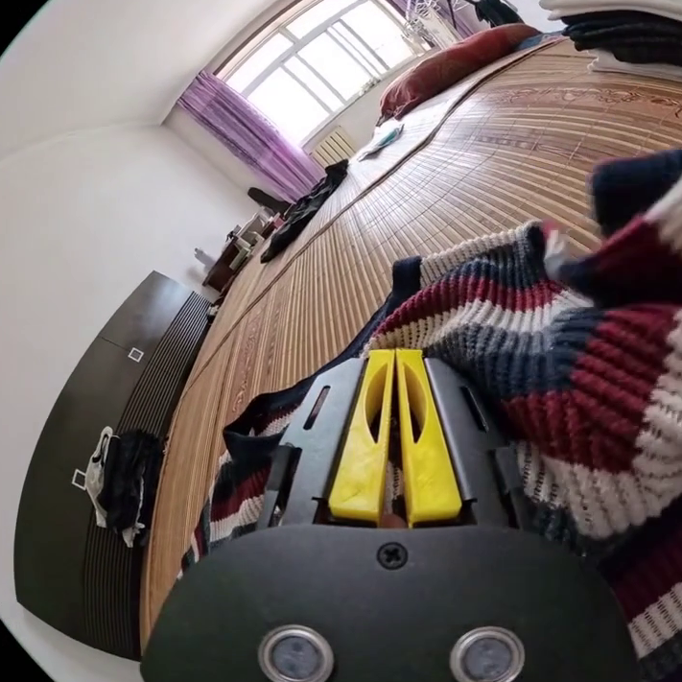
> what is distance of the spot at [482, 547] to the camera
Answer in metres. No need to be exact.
Around 0.04 metres.
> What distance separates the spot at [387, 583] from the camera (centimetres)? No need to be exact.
Estimated at 4 centimetres.
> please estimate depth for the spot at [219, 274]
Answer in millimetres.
Estimated at 2791 millimetres.
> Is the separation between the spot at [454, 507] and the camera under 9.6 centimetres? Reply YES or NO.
YES
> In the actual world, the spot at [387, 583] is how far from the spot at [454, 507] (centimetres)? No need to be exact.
Approximately 3 centimetres.
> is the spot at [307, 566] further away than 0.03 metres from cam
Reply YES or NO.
YES
